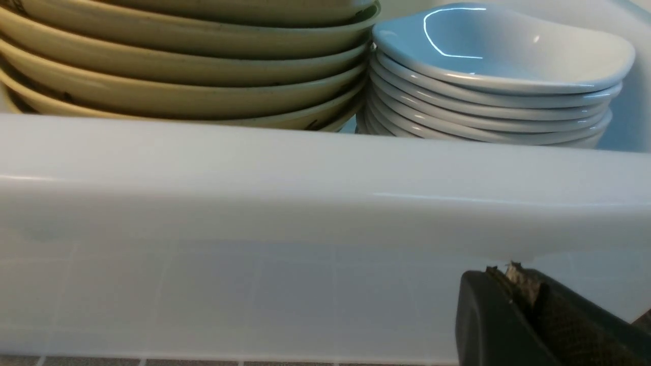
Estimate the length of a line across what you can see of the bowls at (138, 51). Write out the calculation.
Real size ≈ 14.9 cm
Endpoints: (9, 39), (342, 70)
Size in pixels = sqrt((342 - 9)^2 + (70 - 39)^2) = 334 px
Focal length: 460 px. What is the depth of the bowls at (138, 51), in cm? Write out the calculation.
Depth = focal length * real size / size in pixels = 460 * 14.9 / 334 = 20.5 cm
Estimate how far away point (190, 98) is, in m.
0.20
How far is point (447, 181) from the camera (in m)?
0.13
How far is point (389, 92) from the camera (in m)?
0.23
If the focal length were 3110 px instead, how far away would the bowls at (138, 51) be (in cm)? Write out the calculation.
Depth = focal length * real size / size in pixels = 3110 * 14.9 / 334 = 138.7 cm
